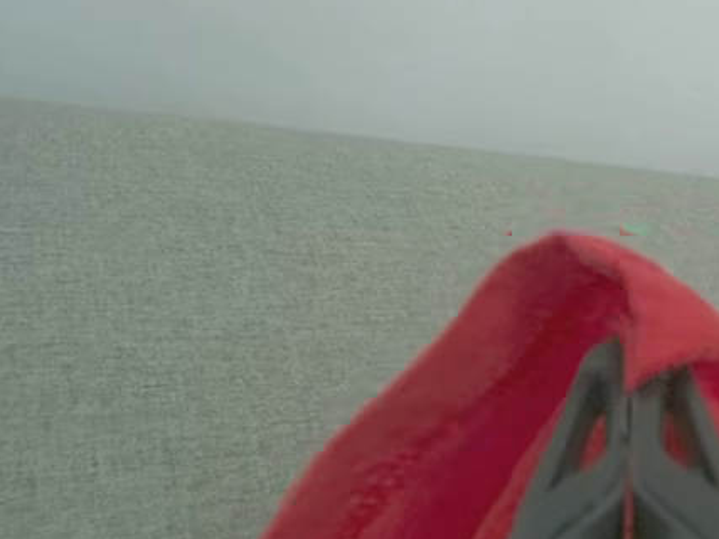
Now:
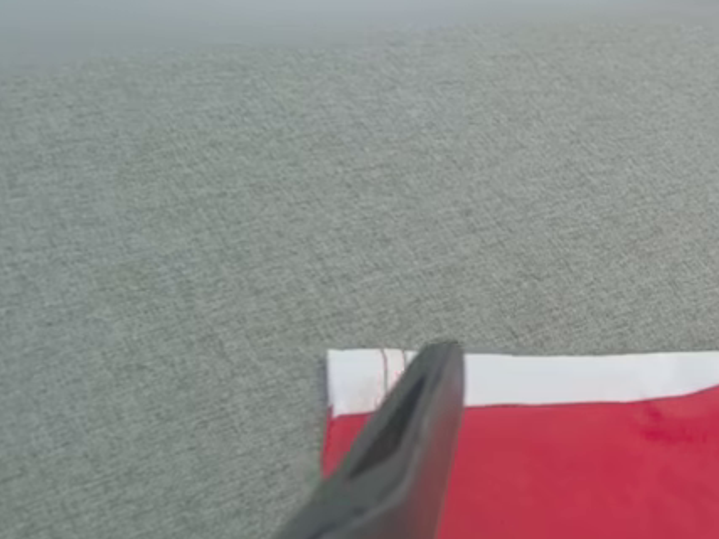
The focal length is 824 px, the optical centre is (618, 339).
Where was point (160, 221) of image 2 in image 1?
[227, 172]
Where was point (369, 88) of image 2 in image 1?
[409, 147]
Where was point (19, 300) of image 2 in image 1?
[115, 182]
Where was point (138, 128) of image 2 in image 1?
[233, 126]
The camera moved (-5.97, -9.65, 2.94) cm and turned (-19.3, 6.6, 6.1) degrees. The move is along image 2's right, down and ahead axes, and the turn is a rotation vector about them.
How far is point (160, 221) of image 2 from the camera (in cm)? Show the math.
In image 1: (227, 172)
Lens distortion: small
Without the rotation = (227, 172) rotated by (19.3, -6.6, -6.1) degrees = (2, -116)
Parallax in y = -116 - 221 = -337 px
Pixels from centre = -116 - 339 = -455 px
Depth = (focal length × move down - pixels from centre × move ahead) / parallax = (824 × (-9.65) - (-455) × 2.94) / (-337) = (-7951.6 - (-1337.7)) / (-337) = -6613.9 / (-337) = 19.6 cm
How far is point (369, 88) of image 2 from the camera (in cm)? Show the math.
In image 1: (409, 147)
Lens distortion: small
Without the rotation = (409, 147) rotated by (19.3, -6.6, -6.1) degrees = (223, -165)
Parallax in y = -165 - 88 = -253 px
Pixels from centre = -165 - 339 = -504 px
Depth = (focal length × move down - pixels from centre × move ahead) / parallax = (824 × (-9.65) - (-504) × 2.94) / (-253) = (-7951.6 - (-1481.76)) / (-253) = -6469.84 / (-253) = 25.6 cm
